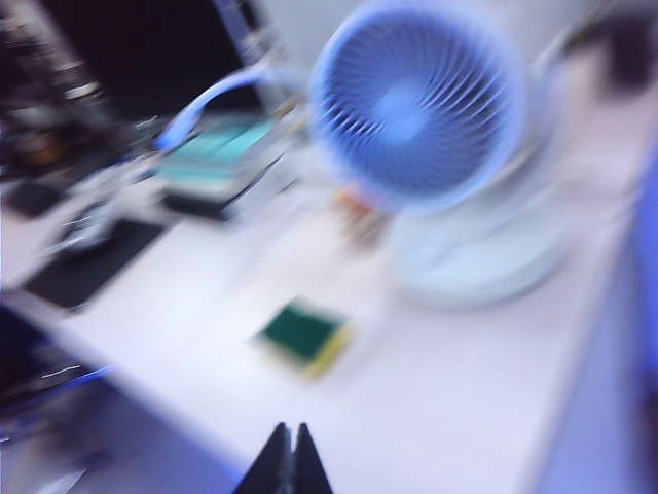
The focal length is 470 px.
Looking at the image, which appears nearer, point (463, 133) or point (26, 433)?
point (463, 133)

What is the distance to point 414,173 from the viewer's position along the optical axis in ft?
1.453

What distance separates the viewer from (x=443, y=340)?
51.0 centimetres

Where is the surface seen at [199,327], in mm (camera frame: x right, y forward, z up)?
(-202, 702, -123)

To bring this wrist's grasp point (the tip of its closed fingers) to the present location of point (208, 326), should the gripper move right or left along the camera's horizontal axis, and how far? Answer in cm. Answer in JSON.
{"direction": "left", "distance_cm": 17.9}

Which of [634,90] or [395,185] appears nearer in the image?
[395,185]

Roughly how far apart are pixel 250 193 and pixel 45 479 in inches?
55.64

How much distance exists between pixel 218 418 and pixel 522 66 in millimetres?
487

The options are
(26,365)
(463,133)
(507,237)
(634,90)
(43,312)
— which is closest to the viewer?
(463,133)

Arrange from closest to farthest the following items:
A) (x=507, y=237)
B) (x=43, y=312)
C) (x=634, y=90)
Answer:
(x=507, y=237)
(x=634, y=90)
(x=43, y=312)

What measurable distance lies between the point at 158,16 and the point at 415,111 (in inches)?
22.48

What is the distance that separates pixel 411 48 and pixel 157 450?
5.302ft

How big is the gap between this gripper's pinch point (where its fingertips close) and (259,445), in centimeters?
45.3

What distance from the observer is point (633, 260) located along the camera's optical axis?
53.7 cm

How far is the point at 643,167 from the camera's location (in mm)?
595

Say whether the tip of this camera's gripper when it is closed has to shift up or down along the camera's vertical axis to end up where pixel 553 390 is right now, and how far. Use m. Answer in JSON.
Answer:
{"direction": "down", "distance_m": 0.093}

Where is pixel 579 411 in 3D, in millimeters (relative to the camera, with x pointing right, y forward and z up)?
(217, 416, -147)

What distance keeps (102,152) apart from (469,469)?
58.28 inches

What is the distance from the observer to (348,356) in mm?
546

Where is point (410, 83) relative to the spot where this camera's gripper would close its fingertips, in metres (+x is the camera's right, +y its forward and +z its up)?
(0.074, 0.303, 0.175)

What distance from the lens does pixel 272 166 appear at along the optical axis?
2.988 feet

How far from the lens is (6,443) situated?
1670 mm

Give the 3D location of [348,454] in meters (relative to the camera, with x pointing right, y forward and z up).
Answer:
(0.013, 0.456, -0.203)

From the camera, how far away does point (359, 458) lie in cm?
44.8

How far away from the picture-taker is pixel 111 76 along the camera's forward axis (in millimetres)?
968

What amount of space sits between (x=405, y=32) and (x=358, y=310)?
1.101ft

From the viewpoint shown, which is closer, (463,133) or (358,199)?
(463,133)
